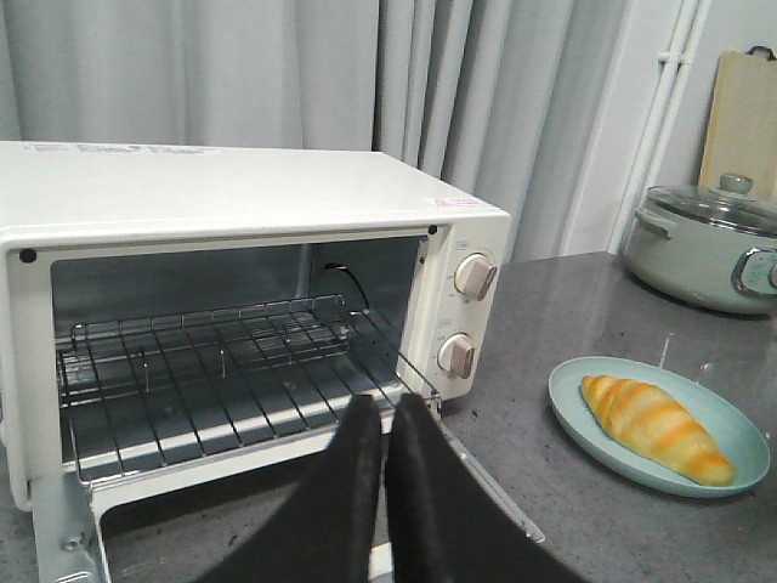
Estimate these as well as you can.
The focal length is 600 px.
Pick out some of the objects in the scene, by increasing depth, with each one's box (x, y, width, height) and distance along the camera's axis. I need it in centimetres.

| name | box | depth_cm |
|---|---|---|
| bread roll | [582, 375, 153, 111] | 54.7 |
| white toaster oven | [0, 142, 510, 440] | 56.8 |
| light green plate | [549, 357, 221, 141] | 59.4 |
| gray curtain | [0, 0, 626, 259] | 84.7 |
| green cooking pot | [623, 175, 154, 140] | 86.8 |
| wooden cutting board | [699, 52, 78, 150] | 109.1 |

